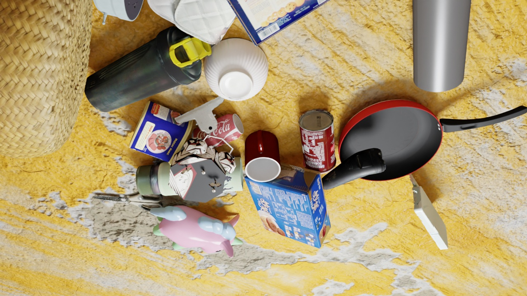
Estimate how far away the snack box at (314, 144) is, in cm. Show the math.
Opposite edges: (314, 109), (323, 172)
Physical span across the view ~ 13.1 cm
Apparent span = sqrt((323 - 314)**2 + (172 - 109)**2) = 64 px
Focal length ~ 380 px
Depth = focal length * physical span / apparent span = 380 * 13.1 / 64 = 77.8 cm
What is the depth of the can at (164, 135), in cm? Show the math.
Opposite edges: (138, 122), (184, 142)
Physical span across the view ~ 10.2 cm
Apparent span = sqrt((184 - 138)**2 + (142 - 122)**2) = 50 px
Depth = focal length * physical span / apparent span = 380 * 10.2 / 50 = 77.5 cm
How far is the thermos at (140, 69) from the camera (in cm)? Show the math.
Opposite edges: (90, 103), (209, 44)
Physical span across the view ~ 22.7 cm
Apparent span = sqrt((209 - 90)**2 + (103 - 44)**2) = 133 px
Depth = focal length * physical span / apparent span = 380 * 22.7 / 133 = 64.9 cm
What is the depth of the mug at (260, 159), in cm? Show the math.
Opposite edges: (262, 130), (262, 182)
Physical span across the view ~ 10.7 cm
Apparent span = 182 - 130 = 52 px
Depth = focal length * physical span / apparent span = 380 * 10.7 / 52 = 78.2 cm
